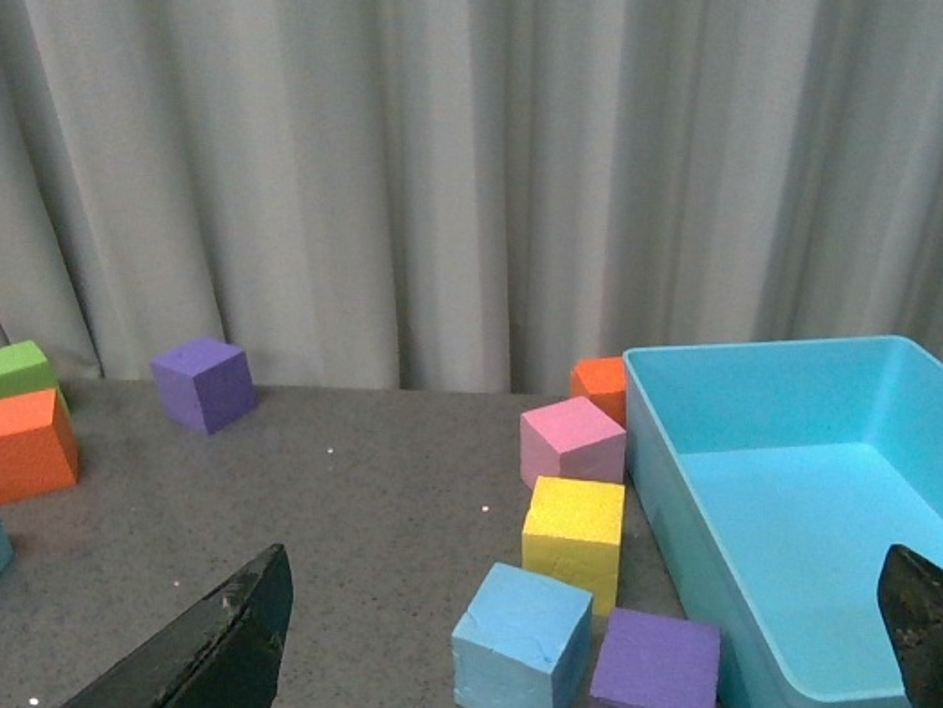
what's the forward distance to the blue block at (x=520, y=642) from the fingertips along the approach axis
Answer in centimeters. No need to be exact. 18 cm
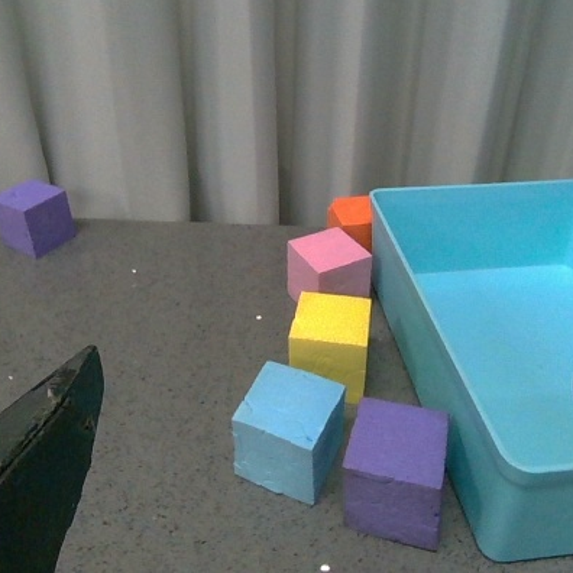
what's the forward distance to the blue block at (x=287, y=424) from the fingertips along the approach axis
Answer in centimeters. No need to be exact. 18 cm
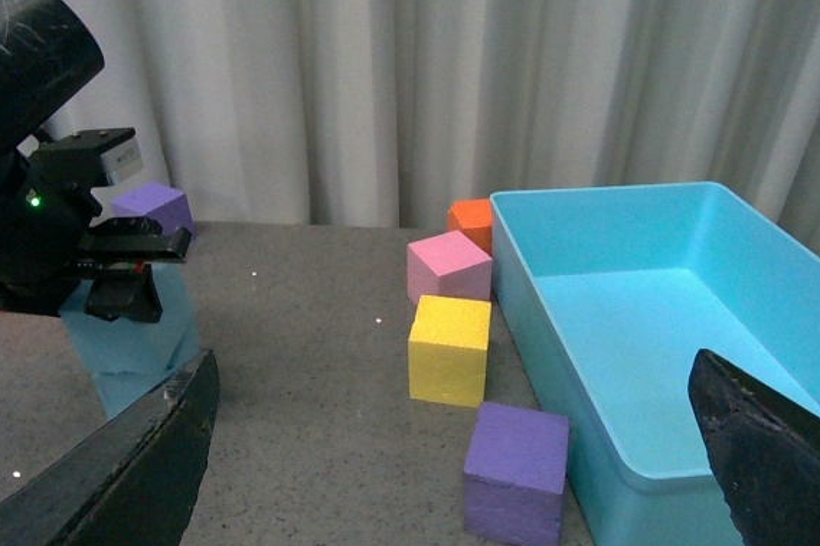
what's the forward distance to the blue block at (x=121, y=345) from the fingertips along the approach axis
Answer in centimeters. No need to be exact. 22 cm
